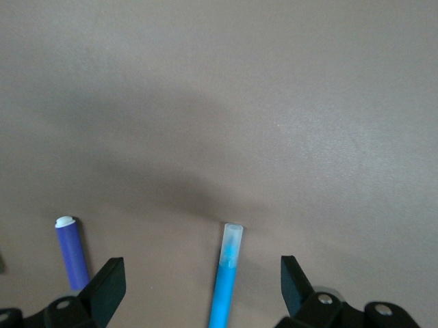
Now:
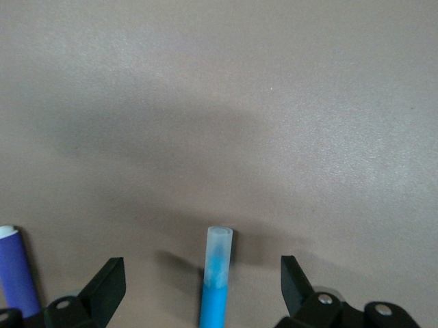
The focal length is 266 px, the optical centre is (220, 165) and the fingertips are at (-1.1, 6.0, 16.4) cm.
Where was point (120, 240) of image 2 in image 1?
[153, 227]
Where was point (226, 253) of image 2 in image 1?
[237, 242]
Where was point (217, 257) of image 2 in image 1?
[231, 246]
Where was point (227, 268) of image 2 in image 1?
[237, 254]
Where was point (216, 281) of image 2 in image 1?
[229, 263]
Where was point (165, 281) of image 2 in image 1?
[190, 255]
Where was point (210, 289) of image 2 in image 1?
[224, 268]
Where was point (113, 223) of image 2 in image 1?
[147, 211]
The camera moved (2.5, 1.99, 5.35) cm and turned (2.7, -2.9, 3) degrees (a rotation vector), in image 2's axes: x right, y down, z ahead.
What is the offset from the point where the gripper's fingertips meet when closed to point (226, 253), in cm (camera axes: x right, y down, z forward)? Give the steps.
In image 1: (237, 242)
Lens distortion: small
Without the rotation = (237, 242) rotated by (-2.7, 2.9, -3) degrees = (255, 255)
Parallax in x = 255 - 226 = 29 px
Pixels from centre = 255 - 220 = 35 px
Depth = (focal length × move right - pixels from centre × move ahead) / parallax = (266 × 2.5 - 35 × 5.35) / 29 = (665 - 187.25) / 29 = 477.75 / 29 = 16.5 cm
Right of the camera = (x - centre x) × depth / focal length = (226 - 220) × 16.5 / 266 = 0.4 cm
Down from the camera = (y - centre y) × depth / focal length = (253 - 165) × 16.5 / 266 = 5.5 cm
Offset = (right, down, depth) - fingertips = (0.4, 5.5, 16.5) - (-1.1, 6.0, 16.4) = (1.5, -0.5, 0.1) cm
Between the fingers? yes
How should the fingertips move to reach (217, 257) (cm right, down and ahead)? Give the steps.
In image 1: (231, 246)
Lens distortion: small
Without the rotation = (231, 246) rotated by (-2.7, 2.9, -3) degrees = (249, 259)
Parallax in x = 249 - 217 = 32 px
Pixels from centre = 249 - 220 = 29 px
Depth = (focal length × move right - pixels from centre × move ahead) / parallax = (266 × 2.5 - 29 × 5.35) / 32 = (665 - 155.15) / 32 = 509.85 / 32 = 15.9 cm
Right of the camera = (x - centre x) × depth / focal length = (217 - 220) × 15.9 / 266 = -0.2 cm
Down from the camera = (y - centre y) × depth / focal length = (257 - 165) × 15.9 / 266 = 5.5 cm
Offset = (right, down, depth) - fingertips = (-0.2, 5.5, 15.9) - (-1.1, 6.0, 16.4) = (0.9, -0.5, -0.5) cm
Between the fingers? yes
